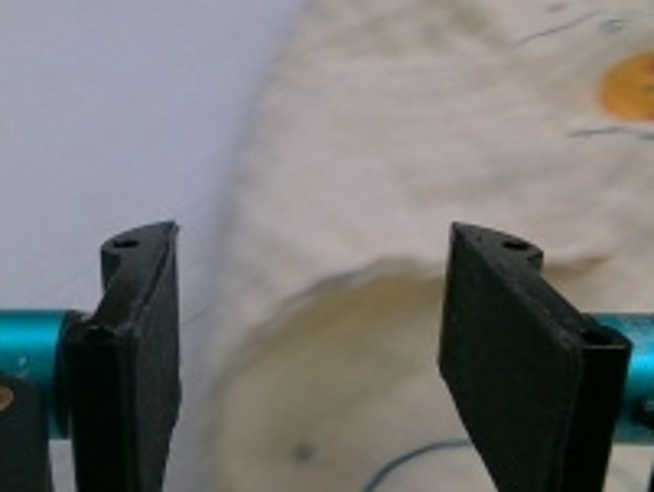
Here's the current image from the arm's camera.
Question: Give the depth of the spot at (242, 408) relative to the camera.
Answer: 13.4cm

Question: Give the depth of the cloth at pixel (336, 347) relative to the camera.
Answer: 13.3cm

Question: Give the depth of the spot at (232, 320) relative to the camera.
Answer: 13.1cm

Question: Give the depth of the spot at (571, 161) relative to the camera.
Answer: 19.4cm

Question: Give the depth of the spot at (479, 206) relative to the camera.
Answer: 18.1cm

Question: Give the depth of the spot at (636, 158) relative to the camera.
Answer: 19.6cm

